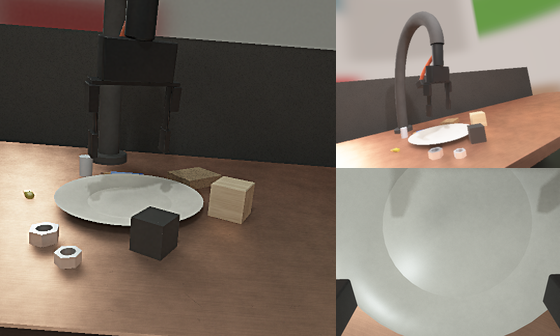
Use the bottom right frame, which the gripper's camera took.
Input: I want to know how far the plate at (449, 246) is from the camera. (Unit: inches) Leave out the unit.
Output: 7.7
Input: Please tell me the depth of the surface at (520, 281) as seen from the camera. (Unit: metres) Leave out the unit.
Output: 0.204
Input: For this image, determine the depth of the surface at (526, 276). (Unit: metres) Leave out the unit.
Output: 0.203
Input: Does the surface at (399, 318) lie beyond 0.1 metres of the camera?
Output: yes
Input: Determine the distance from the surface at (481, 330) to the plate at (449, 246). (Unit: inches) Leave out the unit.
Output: 3.8
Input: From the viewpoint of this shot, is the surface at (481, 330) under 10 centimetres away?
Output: no
